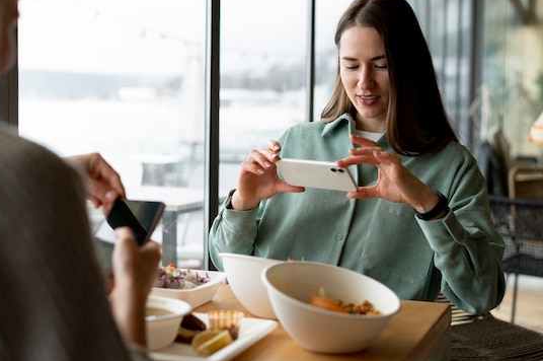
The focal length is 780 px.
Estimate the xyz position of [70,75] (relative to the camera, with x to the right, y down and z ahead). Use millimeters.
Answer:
(-530, -276, 2042)

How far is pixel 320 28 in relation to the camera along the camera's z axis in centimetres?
380

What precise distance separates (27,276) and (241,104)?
2274mm

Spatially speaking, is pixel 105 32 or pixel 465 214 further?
pixel 105 32

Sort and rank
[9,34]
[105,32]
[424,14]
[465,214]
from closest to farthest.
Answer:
[9,34]
[465,214]
[105,32]
[424,14]

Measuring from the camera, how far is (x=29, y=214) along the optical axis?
2.40ft

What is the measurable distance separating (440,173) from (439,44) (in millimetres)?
5002

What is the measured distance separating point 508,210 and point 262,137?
185 cm

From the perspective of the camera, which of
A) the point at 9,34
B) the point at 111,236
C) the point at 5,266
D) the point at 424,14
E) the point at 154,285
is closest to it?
the point at 5,266

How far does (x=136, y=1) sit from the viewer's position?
2323mm

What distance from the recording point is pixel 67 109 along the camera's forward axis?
2039 mm

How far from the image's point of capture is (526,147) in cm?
1316

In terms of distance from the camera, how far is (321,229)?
1.94m

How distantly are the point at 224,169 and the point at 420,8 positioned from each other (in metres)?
3.50

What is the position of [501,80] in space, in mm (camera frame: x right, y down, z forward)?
(3386, -1467, 11483)

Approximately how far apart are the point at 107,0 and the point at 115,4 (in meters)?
0.04

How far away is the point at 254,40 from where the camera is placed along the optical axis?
3.03 meters

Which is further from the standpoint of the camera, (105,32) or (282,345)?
(105,32)

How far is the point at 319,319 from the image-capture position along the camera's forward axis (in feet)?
4.00

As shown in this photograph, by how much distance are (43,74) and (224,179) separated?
1.08 metres

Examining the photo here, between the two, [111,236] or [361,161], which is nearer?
[111,236]

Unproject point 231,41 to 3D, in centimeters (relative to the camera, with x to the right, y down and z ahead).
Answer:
(-15, -51, 284)

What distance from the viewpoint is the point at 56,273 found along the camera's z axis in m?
0.73
